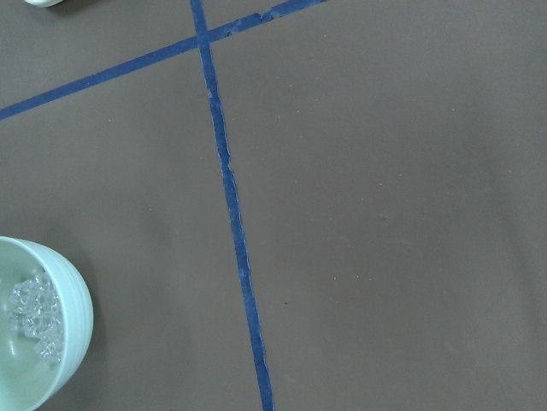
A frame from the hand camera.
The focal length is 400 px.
Quick one: depth of the point at x=186, y=96?
A) 209 mm
B) 318 mm
B

hey which is further back, the point at x=502, y=114 or the point at x=158, y=170
A) the point at x=158, y=170
B) the point at x=502, y=114
A

Which is more close to camera, the point at x=105, y=276 or the point at x=437, y=325?
A) the point at x=437, y=325
B) the point at x=105, y=276
A

